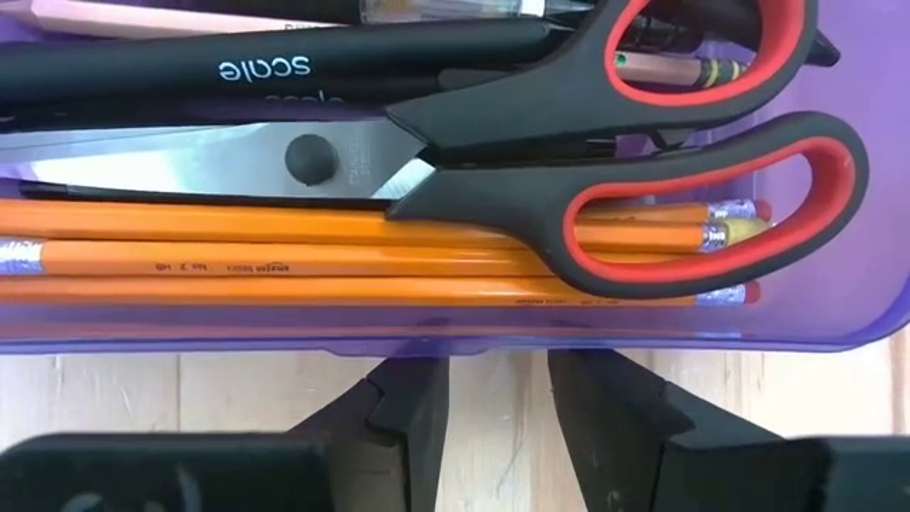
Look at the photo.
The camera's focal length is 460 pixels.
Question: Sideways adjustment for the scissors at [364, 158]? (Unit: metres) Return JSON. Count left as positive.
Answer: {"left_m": 0.028}

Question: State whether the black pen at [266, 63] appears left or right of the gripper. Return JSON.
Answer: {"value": "left"}

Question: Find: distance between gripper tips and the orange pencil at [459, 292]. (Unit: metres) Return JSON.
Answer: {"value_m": 0.021}

